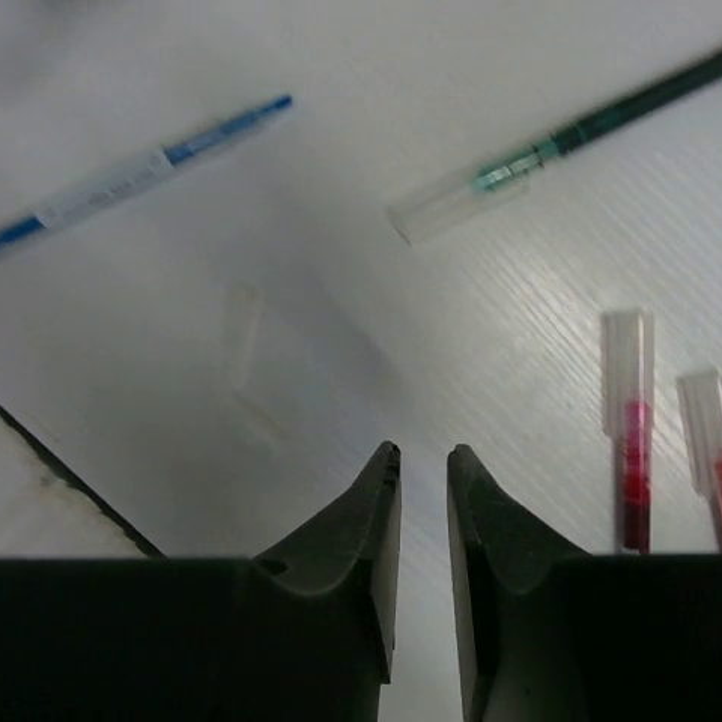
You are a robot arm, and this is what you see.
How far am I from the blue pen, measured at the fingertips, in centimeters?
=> About 13.8cm
